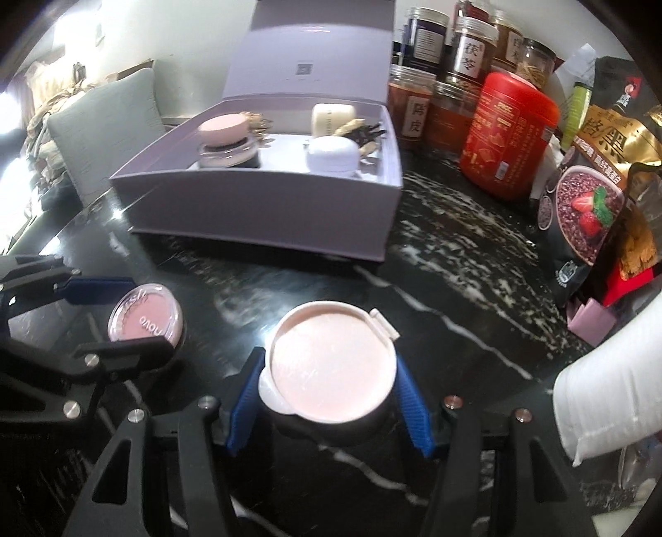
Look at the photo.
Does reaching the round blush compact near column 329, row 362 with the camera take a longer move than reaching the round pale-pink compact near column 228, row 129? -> no
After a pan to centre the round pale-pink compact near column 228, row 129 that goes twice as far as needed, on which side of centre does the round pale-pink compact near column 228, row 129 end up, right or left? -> right
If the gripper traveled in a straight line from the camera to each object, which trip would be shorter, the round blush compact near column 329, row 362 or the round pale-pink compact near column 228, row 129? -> the round blush compact
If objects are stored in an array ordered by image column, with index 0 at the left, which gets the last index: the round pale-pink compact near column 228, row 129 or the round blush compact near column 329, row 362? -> the round blush compact
